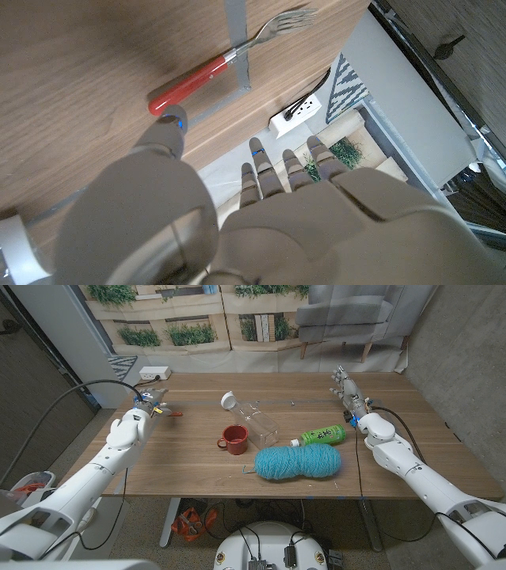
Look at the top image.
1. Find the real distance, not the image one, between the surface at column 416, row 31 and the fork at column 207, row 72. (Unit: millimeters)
1564mm.
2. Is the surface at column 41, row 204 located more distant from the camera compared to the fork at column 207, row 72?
Yes.
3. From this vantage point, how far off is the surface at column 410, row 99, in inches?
46.9in.
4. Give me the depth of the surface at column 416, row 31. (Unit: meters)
1.108m.
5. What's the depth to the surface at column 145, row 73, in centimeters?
14.0cm.
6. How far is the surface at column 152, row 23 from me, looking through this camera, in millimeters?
112mm.
